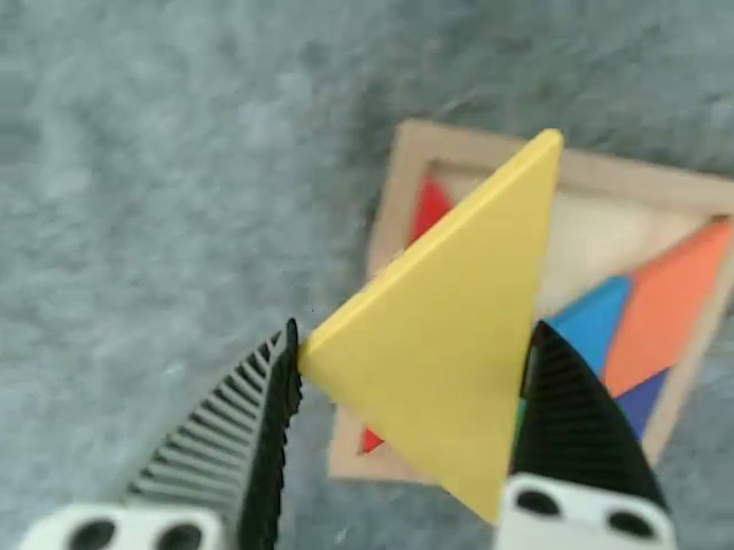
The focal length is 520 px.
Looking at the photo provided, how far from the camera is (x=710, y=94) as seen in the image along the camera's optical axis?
0.528 feet

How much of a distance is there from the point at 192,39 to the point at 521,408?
0.433 ft

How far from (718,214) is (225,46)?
16.3 cm

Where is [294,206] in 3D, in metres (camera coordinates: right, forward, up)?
(-0.023, 0.164, 0.022)

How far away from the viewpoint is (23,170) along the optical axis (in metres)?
0.156

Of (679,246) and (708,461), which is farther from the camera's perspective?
(708,461)

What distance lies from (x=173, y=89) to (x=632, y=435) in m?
0.144

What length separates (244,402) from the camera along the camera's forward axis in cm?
9.7

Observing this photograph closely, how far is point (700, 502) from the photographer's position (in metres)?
0.212

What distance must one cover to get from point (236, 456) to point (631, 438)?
0.211ft

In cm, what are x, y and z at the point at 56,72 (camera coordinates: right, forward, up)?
(-8.8, 14.8, 5.9)

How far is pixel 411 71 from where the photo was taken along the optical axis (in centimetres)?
15.4

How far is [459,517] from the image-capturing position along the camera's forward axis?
205mm

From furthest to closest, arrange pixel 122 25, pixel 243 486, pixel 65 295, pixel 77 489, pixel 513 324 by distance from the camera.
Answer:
1. pixel 77 489
2. pixel 65 295
3. pixel 122 25
4. pixel 513 324
5. pixel 243 486

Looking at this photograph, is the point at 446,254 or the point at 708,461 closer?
the point at 446,254

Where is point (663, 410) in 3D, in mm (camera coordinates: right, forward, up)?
(107, 186, -48)

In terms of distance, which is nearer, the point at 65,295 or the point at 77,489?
the point at 65,295

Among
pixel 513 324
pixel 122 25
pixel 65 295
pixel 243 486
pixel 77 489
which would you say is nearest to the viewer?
pixel 243 486

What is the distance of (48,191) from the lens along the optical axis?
0.519ft

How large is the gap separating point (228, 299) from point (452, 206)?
0.258 ft

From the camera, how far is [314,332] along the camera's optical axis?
11.0 centimetres

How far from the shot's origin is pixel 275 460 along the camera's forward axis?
0.093 meters

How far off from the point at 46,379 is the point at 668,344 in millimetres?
211
